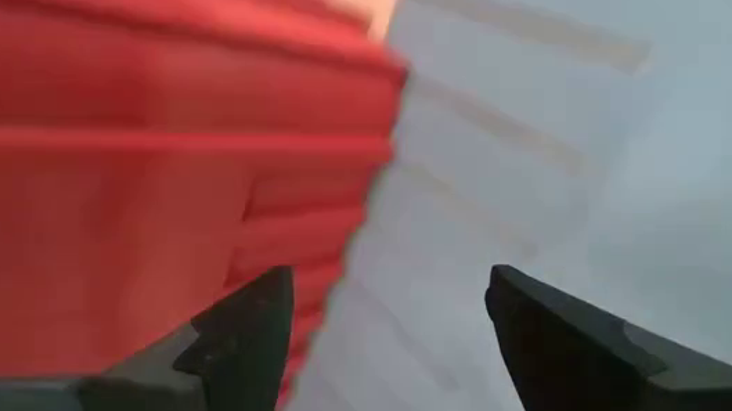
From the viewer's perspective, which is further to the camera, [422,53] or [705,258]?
[422,53]

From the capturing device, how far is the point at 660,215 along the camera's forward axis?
119mm

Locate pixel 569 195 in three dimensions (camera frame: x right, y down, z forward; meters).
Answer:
(0.061, -0.003, 0.136)

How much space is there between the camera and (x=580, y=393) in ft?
0.237

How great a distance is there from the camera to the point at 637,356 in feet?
0.209

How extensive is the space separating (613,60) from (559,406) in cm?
9.5

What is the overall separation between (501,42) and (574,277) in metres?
0.079

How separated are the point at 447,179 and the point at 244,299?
105 millimetres

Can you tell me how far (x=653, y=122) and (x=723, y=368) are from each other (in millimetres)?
78

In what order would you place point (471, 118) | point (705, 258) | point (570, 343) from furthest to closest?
point (471, 118)
point (705, 258)
point (570, 343)

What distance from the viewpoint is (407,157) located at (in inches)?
7.21

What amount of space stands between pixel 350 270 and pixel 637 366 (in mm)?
160

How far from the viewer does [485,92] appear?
0.155 meters

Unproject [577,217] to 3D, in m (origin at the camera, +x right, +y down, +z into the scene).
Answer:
(0.063, 0.004, 0.135)

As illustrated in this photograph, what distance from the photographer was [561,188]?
0.453 ft

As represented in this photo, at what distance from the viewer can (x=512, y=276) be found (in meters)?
0.099

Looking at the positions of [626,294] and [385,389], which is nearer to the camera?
[626,294]

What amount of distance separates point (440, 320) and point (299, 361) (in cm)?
10.4

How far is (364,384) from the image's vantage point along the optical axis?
0.699ft

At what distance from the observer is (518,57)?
0.478 ft

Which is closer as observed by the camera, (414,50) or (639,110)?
(639,110)

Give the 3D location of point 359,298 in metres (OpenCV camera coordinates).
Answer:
(-0.003, 0.044, 0.211)

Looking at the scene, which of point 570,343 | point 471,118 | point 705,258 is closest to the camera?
point 570,343
